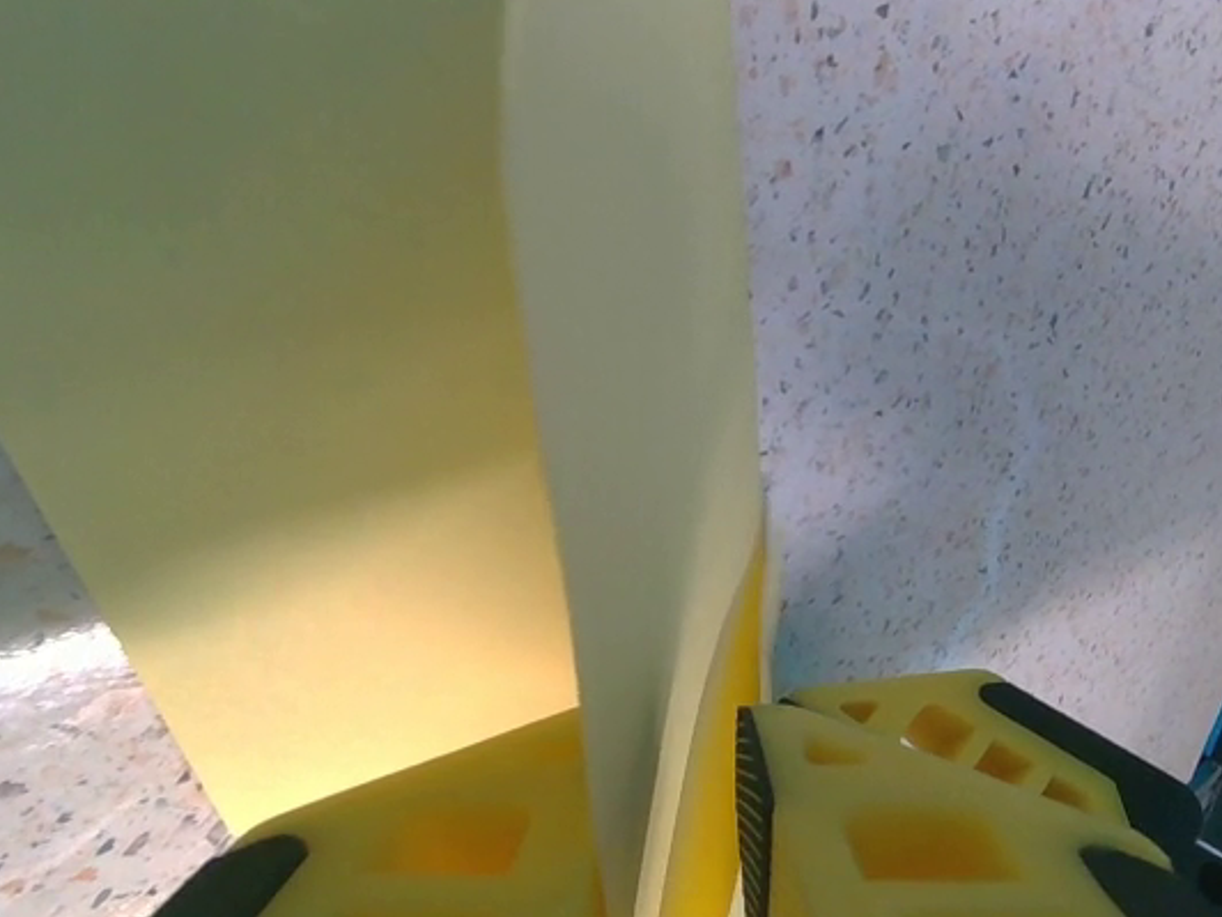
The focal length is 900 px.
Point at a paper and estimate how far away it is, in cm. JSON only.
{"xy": [249, 187], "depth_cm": 8.7}
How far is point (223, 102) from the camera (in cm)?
8.4
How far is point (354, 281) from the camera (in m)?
0.097
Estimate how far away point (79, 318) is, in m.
0.082
